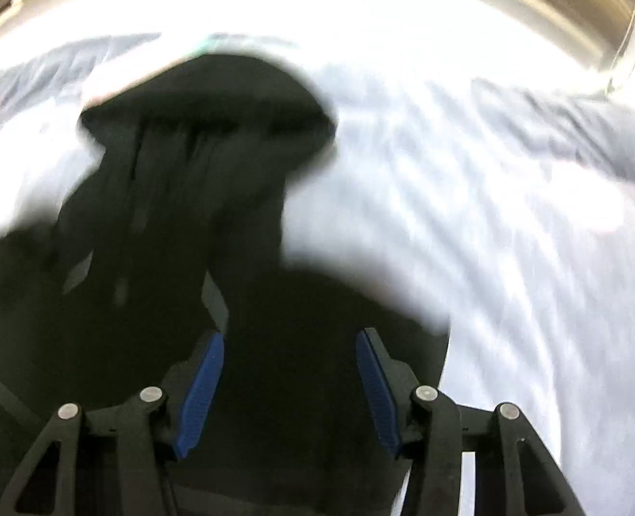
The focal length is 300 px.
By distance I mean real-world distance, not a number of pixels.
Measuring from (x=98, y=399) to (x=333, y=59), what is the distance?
0.468 m

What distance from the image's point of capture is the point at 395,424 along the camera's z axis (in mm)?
71

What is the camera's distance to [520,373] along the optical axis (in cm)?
22.3

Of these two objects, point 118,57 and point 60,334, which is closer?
point 60,334

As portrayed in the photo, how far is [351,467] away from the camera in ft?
0.569

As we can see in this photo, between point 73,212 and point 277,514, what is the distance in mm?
330

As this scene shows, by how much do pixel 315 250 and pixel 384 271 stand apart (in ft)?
0.214

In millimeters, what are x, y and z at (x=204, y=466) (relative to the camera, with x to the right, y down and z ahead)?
(-75, 146, 158)

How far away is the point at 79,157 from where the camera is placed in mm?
269

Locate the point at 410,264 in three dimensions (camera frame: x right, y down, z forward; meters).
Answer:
(0.087, 0.006, 0.265)

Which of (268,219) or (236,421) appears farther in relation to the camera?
(268,219)

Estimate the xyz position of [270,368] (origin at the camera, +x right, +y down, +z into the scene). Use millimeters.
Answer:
(-33, 79, 200)

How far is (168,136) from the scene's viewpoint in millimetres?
252

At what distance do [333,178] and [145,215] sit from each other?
7.29 inches

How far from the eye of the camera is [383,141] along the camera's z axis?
0.315 metres

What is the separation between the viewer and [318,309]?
8.94 inches

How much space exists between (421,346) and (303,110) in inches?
9.11

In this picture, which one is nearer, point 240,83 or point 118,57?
point 240,83

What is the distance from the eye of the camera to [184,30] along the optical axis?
0.355 m

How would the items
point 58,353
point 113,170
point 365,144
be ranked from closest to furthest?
point 58,353 < point 113,170 < point 365,144

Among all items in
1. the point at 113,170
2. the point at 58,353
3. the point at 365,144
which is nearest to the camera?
the point at 58,353

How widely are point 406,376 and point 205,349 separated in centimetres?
7.1

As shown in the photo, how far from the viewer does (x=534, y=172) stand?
31.5 cm
